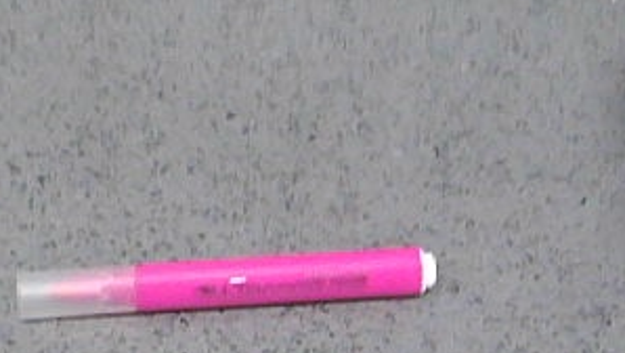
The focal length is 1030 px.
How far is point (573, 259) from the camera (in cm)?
36.3
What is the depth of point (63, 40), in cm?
39.8
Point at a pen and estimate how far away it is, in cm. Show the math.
Location: (252, 280)
Edges: (17, 295), (435, 270)
Span in the image = √((435 − 17)² + (295 − 270)²) = 419 px
True span ≈ 13.1 cm
Depth = focal length × true span / span in the image = 1030 × 13.1 / 419 = 32.2 cm
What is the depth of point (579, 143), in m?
0.401
